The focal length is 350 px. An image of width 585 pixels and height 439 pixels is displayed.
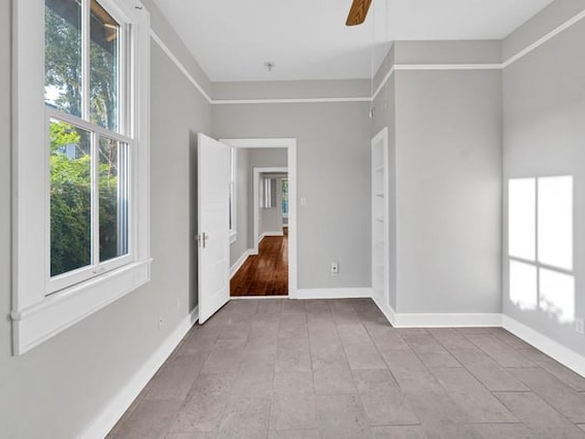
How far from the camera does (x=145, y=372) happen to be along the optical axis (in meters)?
2.49

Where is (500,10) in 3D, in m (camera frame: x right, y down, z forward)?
(1.77, -1.78, 3.00)

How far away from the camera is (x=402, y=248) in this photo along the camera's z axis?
141 inches

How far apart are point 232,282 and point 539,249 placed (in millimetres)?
4127

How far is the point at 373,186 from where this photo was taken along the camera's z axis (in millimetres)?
4530

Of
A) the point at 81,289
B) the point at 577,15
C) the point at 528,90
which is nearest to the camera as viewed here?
the point at 81,289

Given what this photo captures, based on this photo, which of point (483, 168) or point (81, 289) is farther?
point (483, 168)

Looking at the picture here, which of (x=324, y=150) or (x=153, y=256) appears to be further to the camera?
(x=324, y=150)

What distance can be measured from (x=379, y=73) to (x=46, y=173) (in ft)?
12.3

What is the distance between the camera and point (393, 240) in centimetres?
366

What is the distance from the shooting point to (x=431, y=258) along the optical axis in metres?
3.58

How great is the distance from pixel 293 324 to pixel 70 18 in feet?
10.1

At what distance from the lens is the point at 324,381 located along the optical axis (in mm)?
2491

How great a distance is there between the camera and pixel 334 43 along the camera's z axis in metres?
3.58

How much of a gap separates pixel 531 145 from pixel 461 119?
0.70 meters

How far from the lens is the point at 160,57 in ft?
9.36

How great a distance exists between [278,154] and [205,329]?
570cm

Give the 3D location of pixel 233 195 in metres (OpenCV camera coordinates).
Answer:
(-1.10, -0.45, 6.50)

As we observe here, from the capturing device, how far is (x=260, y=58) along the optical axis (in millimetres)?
3899

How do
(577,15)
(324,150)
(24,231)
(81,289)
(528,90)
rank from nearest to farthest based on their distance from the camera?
(24,231)
(81,289)
(577,15)
(528,90)
(324,150)

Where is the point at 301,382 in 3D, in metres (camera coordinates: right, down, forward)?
(0.06, 1.15, 2.48)

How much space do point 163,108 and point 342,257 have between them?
9.27 ft

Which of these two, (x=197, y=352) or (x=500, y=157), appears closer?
(x=197, y=352)
